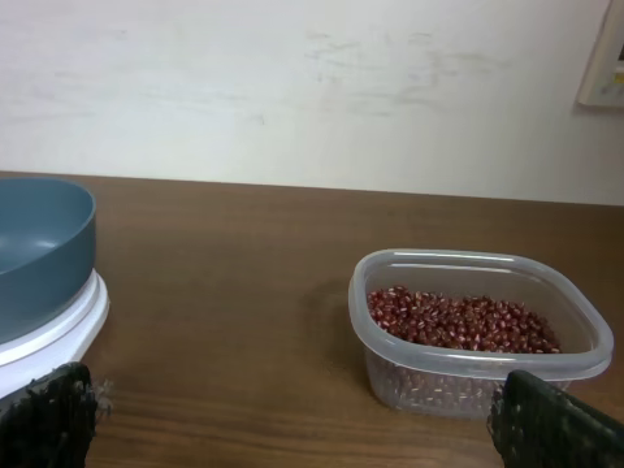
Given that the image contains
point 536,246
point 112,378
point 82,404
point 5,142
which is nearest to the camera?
point 82,404

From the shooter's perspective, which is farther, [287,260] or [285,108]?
[285,108]

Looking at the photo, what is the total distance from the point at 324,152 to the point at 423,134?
0.139 m

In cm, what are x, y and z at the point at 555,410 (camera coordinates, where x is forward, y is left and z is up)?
(7.7, -4.4, -3.2)

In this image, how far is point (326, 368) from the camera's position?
32.5cm

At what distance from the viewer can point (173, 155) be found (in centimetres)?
61.5

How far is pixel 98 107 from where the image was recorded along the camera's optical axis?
1.909ft

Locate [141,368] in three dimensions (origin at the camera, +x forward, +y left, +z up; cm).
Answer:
(31.4, 12.9, -10.2)

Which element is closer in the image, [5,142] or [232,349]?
[232,349]

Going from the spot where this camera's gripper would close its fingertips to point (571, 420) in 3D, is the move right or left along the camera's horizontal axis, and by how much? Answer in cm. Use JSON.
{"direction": "right", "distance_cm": 4.7}

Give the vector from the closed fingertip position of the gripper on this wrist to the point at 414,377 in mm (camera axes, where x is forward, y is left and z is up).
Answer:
(167, -66, -54)

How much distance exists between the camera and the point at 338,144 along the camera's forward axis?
1.966 feet

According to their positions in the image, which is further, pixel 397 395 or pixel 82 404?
pixel 397 395

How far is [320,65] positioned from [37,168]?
45.7cm

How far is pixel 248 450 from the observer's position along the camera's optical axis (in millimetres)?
262

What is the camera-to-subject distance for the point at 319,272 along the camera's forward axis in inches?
17.30

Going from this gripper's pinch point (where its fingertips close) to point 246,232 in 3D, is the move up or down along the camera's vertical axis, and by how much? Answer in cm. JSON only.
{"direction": "up", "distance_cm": 3.7}

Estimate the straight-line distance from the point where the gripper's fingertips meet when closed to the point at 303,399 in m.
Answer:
0.220

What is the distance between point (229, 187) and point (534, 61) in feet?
1.435

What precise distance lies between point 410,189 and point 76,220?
0.448m

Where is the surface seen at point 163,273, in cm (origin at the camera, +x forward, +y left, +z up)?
(42.2, 15.1, -4.0)

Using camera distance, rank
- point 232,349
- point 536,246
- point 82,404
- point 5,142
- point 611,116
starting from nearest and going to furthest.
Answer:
point 82,404 → point 232,349 → point 536,246 → point 611,116 → point 5,142

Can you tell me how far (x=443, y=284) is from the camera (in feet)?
1.116

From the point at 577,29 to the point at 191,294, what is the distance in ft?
1.797

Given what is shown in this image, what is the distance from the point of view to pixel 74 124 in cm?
59.6

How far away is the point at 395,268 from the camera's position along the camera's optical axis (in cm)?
33.1

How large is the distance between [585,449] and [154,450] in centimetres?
25.7
